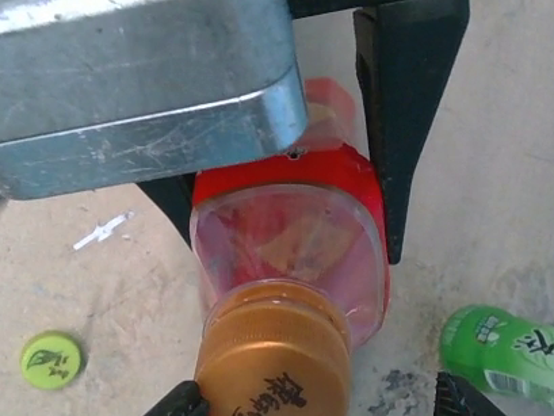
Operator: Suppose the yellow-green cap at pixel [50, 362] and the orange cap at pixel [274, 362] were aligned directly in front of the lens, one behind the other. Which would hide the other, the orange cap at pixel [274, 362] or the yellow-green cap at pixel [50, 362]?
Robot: The orange cap.
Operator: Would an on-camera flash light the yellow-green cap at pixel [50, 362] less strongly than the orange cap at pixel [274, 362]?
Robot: Yes.
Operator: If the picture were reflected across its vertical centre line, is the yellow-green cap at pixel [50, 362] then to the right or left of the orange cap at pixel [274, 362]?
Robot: Right.
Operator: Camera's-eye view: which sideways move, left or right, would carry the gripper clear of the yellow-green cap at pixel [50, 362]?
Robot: Right.
